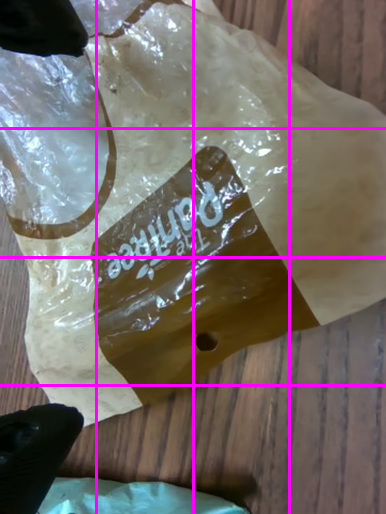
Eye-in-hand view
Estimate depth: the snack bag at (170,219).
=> 10.6 centimetres
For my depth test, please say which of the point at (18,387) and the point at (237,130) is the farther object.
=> the point at (18,387)
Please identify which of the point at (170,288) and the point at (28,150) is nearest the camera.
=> the point at (170,288)
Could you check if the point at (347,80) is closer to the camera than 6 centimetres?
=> no
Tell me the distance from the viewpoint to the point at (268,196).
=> 9.2 centimetres
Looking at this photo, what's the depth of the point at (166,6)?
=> 9.9 centimetres
